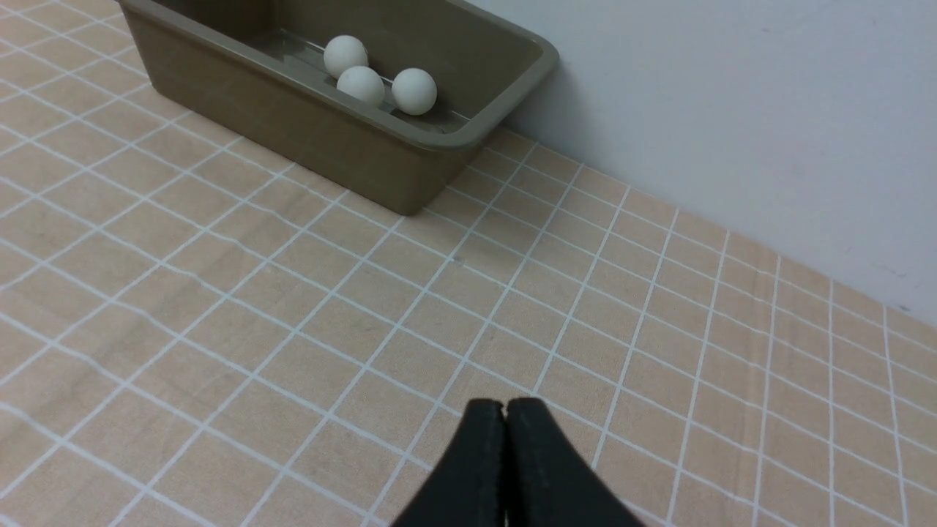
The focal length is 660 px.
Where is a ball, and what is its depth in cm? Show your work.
Position in the image: (414, 85)
Opposite edges: (404, 70), (425, 112)
Span in pixels = sqrt((425 - 404)**2 + (112 - 70)**2) = 47 px
Real span ~ 3.9 cm
Distance = focal length * real span / span in pixels = 660 * 3.9 / 47 = 54.8 cm
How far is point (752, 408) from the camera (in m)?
0.447
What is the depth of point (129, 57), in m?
0.564
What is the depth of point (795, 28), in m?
0.487
